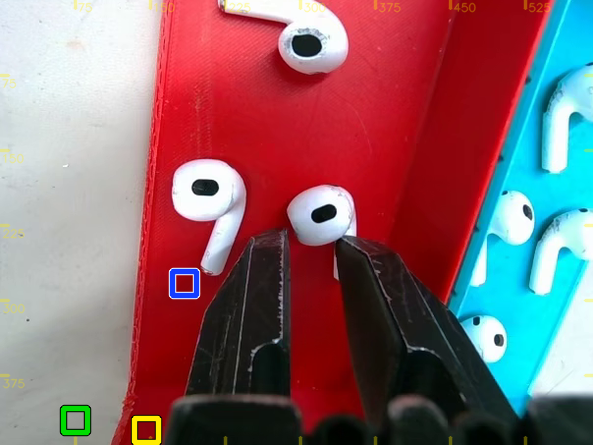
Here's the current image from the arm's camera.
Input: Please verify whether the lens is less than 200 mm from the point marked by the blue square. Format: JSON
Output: {"result": true}
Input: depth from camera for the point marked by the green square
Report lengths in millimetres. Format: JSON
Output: {"result_mm": 118}
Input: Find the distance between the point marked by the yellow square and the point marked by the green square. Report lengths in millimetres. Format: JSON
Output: {"result_mm": 36}
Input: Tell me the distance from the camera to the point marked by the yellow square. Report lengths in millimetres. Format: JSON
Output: {"result_mm": 100}
